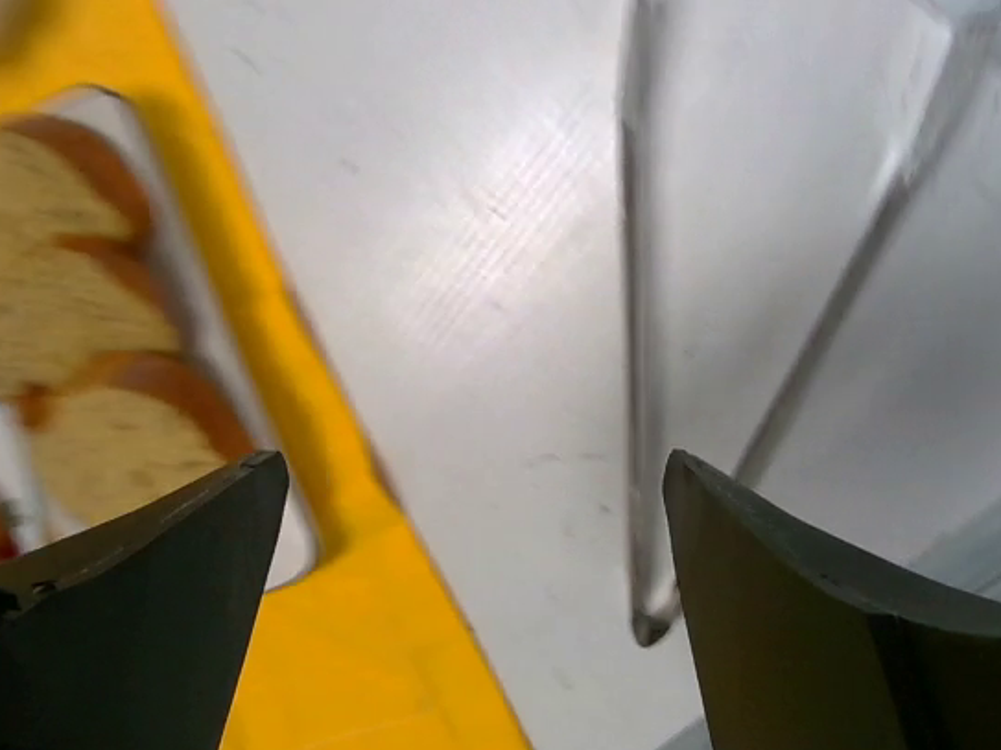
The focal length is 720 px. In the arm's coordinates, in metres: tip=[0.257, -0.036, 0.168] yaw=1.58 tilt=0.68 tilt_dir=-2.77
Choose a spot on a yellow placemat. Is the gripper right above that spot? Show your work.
Yellow placemat: at (369, 697)
Where the gripper would land: (599, 330)
Error right in the picture ≈ -0.115 m
Error up in the picture ≈ -0.207 m
Picture right, in the arm's axes = (cos(yaw), sin(yaw)) = (cos(1.58), sin(1.58)) = (-0.009, 1.000)
Picture up, in the arm's axes = (-sin(yaw), cos(yaw)) = (-1.000, -0.009)
Move = error right × picture right + error up × picture up = -0.115 × (-0.009, 1.000) + (-0.207) × (-1.000, -0.009) = (0.208, -0.113) m
Goal = tip + move = (0.257, -0.036) + (0.208, -0.113) = (0.465, -0.149) m
Length of the move = √(0.208² + (-0.113)²) = 0.237 m
Lined up (within 0.02 m)? 0.237 ≥ 0.02, so no
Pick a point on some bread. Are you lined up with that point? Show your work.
Bread: at (141, 426)
Where the gripper would land: (599, 330)
Error right in the picture ≈ -0.199 m
Error up in the picture ≈ -0.047 m
Picture right, in the arm's axes = (cos(yaw), sin(yaw)) = (cos(1.58), sin(1.58)) = (-0.009, 1.000)
Picture up, in the arm's axes = (-sin(yaw), cos(yaw)) = (-1.000, -0.009)
Move = error right × picture right + error up × picture up = -0.199 × (-0.009, 1.000) + (-0.047) × (-1.000, -0.009) = (0.049, -0.199) m
Goal = tip + move = (0.257, -0.036) + (0.049, -0.199) = (0.306, -0.235) m
Length of the move = √(0.049² + (-0.199)²) = 0.205 m
Lined up (within 0.02 m)? 0.205 ≥ 0.02, so no
